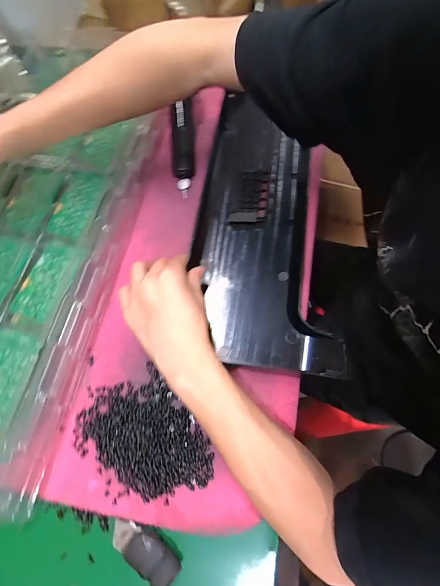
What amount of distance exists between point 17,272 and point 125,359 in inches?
6.53

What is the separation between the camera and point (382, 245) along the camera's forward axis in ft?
1.078

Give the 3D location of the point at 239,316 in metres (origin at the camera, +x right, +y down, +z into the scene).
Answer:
(0.023, 0.028, 0.383)

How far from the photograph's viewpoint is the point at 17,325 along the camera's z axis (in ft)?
1.155

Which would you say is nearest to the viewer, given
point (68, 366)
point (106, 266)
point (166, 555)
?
point (166, 555)

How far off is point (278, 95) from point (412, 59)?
10.8 centimetres

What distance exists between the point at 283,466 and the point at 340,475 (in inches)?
25.58

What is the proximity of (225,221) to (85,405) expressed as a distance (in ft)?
0.939

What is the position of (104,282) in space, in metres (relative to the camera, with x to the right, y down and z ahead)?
(-0.143, -0.013, 0.390)

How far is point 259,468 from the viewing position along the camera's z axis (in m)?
0.280

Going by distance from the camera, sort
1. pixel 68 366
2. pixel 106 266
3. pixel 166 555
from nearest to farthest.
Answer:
pixel 166 555, pixel 68 366, pixel 106 266

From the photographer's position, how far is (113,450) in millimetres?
328

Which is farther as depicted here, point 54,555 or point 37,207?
point 37,207

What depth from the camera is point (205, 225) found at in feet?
1.416

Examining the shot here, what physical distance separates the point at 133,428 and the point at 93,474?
0.195 ft

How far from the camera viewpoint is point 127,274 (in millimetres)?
427

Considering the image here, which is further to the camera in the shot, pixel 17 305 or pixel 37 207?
pixel 37 207

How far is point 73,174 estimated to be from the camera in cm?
41.5

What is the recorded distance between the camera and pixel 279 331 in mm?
375

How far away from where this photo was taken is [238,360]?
362 mm

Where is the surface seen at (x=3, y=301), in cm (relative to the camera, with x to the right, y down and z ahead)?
(-25.0, 0.9, 36.4)

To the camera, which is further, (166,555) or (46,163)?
(46,163)

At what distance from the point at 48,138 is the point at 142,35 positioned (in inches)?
5.50
